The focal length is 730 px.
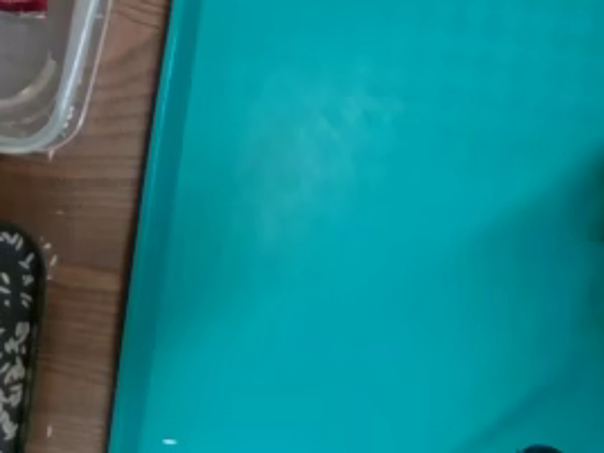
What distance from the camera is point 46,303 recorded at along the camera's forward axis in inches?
13.98

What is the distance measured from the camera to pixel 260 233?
37.4cm

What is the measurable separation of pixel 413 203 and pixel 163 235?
0.420 ft

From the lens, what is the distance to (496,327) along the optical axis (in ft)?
1.329

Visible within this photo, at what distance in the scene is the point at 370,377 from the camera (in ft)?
1.290

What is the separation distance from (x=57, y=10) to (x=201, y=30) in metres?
0.072

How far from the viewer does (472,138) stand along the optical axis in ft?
1.291

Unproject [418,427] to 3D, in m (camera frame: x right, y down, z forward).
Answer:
(0.058, 0.104, 0.401)

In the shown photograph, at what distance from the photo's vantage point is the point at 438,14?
38.4 centimetres

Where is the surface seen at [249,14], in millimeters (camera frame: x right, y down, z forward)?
(-27, -105, 364)

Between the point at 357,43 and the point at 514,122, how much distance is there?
0.090 metres

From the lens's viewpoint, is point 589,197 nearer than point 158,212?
No

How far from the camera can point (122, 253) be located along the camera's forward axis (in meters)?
0.362

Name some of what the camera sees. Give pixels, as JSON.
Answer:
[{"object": "clear tub", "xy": [77, 57]}]

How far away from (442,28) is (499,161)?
73 mm

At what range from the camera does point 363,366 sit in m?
0.392

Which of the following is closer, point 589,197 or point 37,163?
point 37,163
